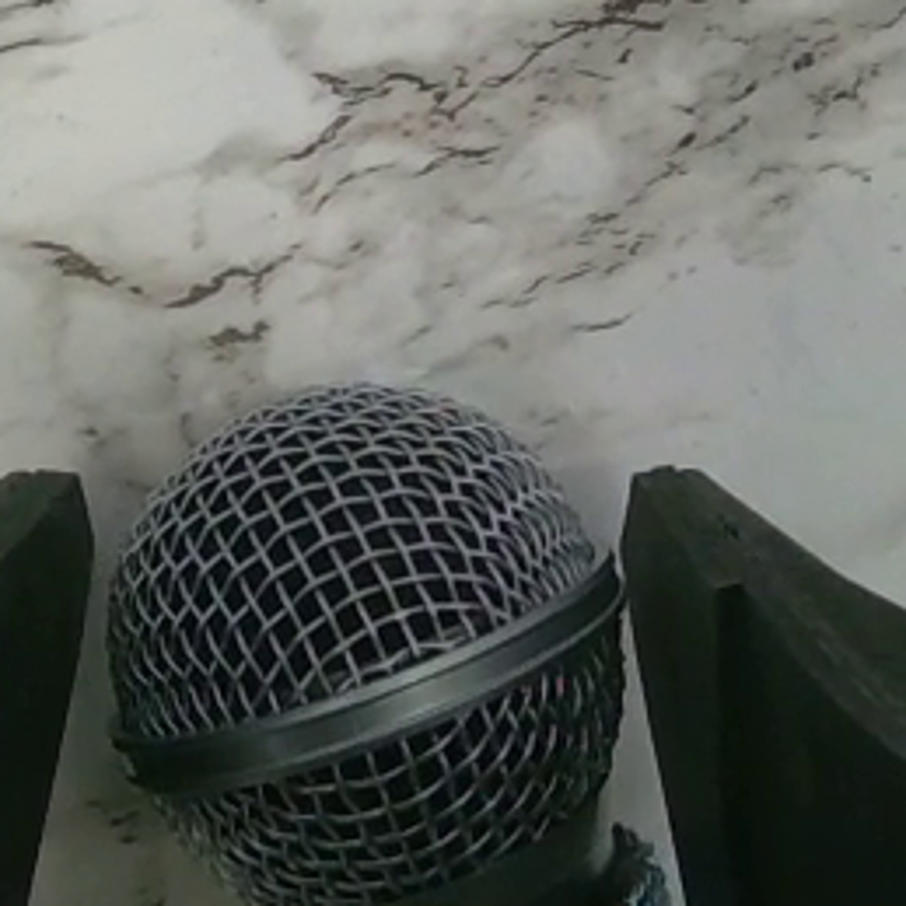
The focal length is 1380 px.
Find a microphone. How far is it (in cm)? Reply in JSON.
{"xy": [369, 666], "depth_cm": 11.9}
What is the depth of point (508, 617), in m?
0.122
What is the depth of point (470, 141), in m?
0.171
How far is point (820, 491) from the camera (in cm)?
17.2
